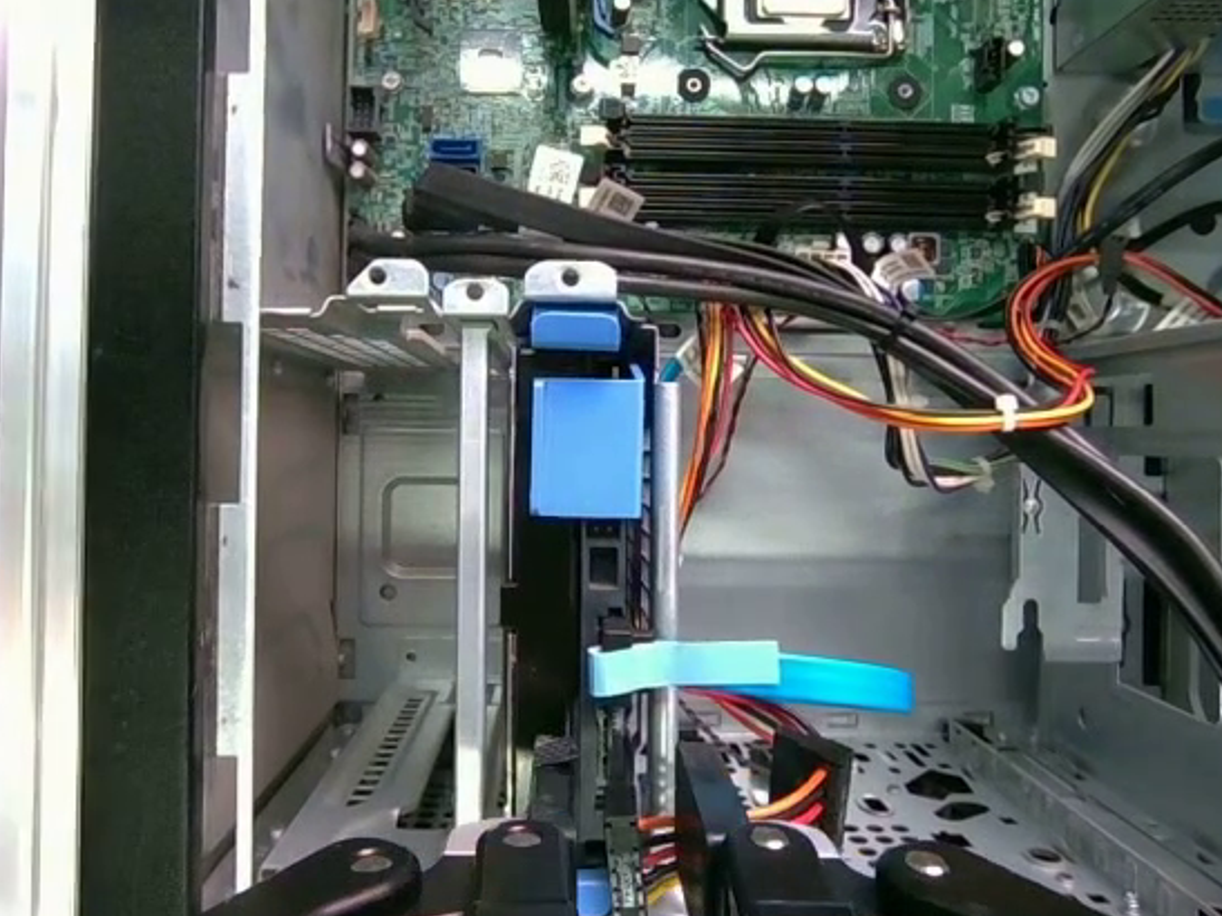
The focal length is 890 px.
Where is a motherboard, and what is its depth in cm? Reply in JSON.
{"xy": [756, 16], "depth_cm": 30.8}
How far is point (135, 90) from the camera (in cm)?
15.0
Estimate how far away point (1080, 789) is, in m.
0.275
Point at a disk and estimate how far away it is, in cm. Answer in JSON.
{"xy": [588, 452], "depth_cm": 16.7}
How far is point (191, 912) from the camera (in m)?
0.150
